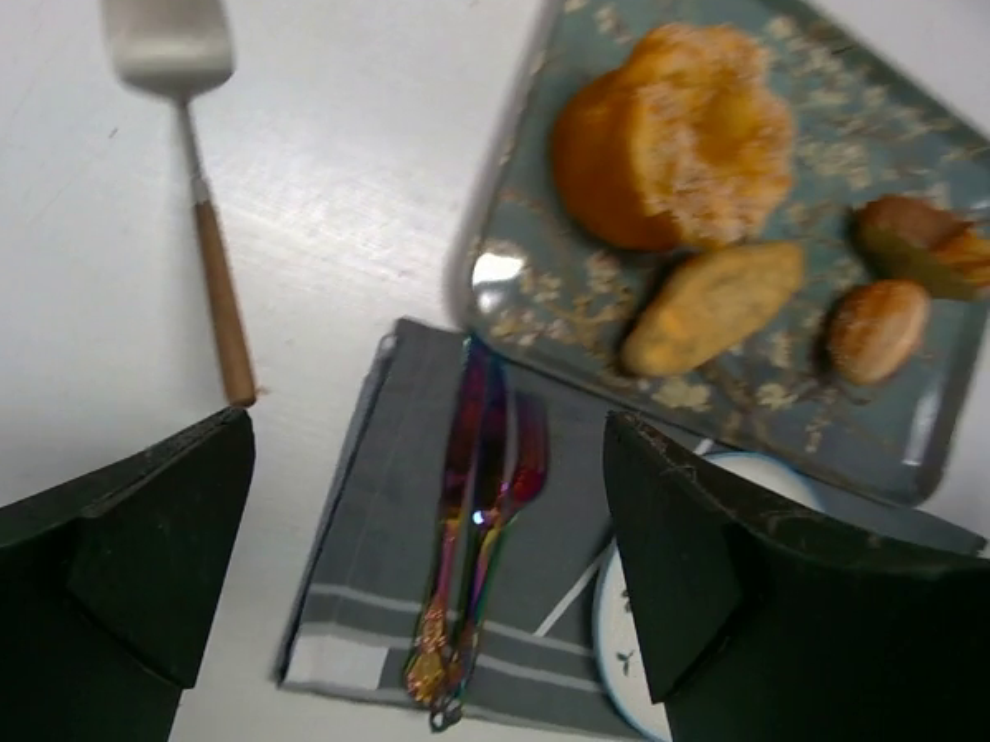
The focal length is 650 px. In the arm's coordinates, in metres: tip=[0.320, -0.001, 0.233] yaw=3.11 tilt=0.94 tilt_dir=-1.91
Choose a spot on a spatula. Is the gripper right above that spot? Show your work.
Spatula: pixel (166, 19)
Going straight down, the gripper lands at: (288, 379)
Offset right in the picture ≈ -0.062 m
Offset up in the picture ≈ 0.182 m
Picture right, in the arm's axes = (cos(yaw), sin(yaw)) = (cos(3.11), sin(3.11)) = (-1.000, 0.032)
Picture up, in the arm's axes = (-sin(yaw), cos(yaw)) = (-0.032, -1.000)
Move = offset right × picture right + offset up × picture up = -0.062 × (-1.000, 0.032) + 0.182 × (-0.032, -1.000) = (0.056, -0.184) m
Goal = tip + move = (0.320, -0.001) + (0.056, -0.184) = (0.376, -0.185) m
Length of the move = √(0.056² + (-0.184)²) = 0.192 m
Lined up (within 0.02 m)? 0.192 ≥ 0.02, so no
